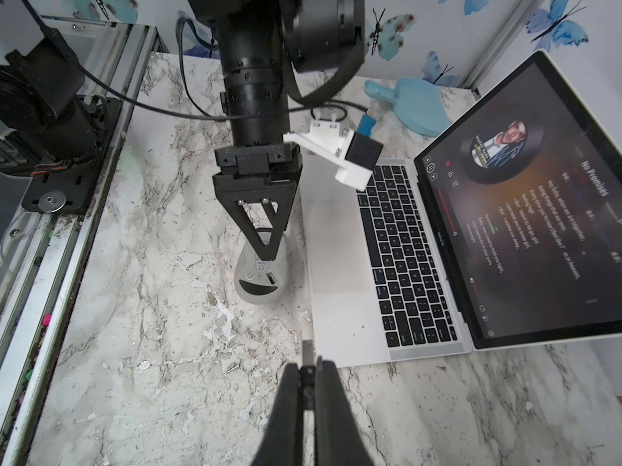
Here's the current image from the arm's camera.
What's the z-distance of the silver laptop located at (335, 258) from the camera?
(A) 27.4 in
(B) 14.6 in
B
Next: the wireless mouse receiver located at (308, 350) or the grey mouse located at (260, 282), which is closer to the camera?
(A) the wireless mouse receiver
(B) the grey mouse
A
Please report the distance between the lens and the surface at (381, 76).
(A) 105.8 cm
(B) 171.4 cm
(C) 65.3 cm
C
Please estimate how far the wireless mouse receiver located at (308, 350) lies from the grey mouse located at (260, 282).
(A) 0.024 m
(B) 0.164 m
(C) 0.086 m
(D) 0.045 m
B
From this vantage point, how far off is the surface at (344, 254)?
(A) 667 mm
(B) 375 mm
B
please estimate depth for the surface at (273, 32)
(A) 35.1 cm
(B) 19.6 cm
B
